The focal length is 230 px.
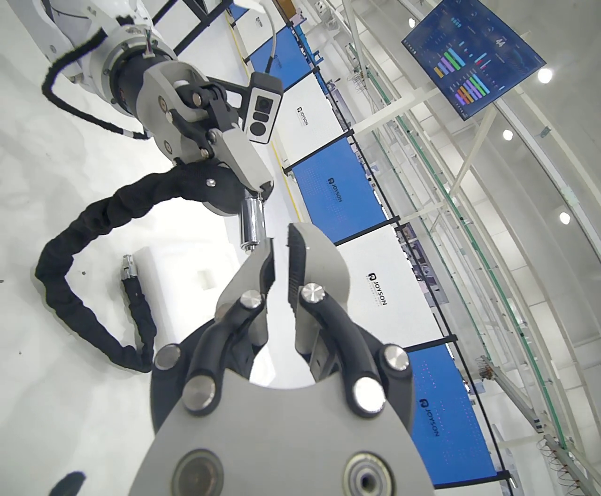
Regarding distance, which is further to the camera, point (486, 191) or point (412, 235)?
point (412, 235)

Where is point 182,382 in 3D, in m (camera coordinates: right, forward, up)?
(-0.031, 0.062, -0.041)

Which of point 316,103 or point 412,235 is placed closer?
point 316,103

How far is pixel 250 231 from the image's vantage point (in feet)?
0.51

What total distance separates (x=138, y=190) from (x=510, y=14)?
167.58 inches

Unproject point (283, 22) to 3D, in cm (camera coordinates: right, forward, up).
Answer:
(-12.8, 378.1, 381.6)

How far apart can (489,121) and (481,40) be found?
156.0 centimetres

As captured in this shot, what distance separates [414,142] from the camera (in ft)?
14.49

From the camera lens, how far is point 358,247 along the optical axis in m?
3.14

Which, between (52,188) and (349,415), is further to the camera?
(52,188)

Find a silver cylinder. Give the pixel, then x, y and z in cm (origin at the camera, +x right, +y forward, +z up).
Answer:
(250,221), at (-2.9, 15.8, 1.1)

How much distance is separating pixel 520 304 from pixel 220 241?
5.35 meters

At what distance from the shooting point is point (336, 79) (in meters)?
4.86

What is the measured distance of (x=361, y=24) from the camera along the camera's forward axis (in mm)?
4550

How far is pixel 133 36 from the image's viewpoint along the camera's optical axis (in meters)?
0.17

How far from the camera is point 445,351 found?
2353 millimetres

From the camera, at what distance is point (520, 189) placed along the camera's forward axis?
11.090 ft

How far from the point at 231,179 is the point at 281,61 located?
4694 mm
